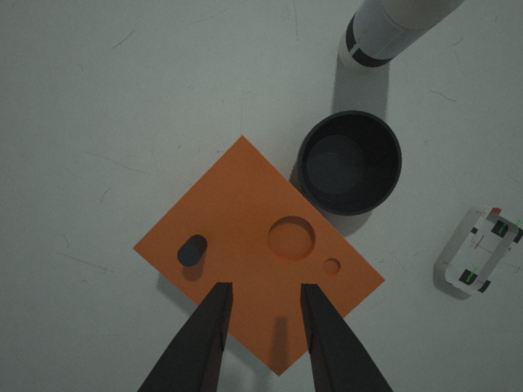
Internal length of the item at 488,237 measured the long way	3 inches
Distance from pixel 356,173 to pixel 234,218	5 inches
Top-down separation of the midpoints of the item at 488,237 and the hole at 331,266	6 inches
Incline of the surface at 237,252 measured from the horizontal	0 deg
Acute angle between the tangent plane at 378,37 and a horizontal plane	90 deg
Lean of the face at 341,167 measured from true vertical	90 deg
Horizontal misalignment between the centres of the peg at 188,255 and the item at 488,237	9 inches
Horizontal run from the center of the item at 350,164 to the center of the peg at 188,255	5 inches
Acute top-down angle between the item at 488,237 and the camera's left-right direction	62 deg
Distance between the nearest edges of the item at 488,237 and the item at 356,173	4 inches
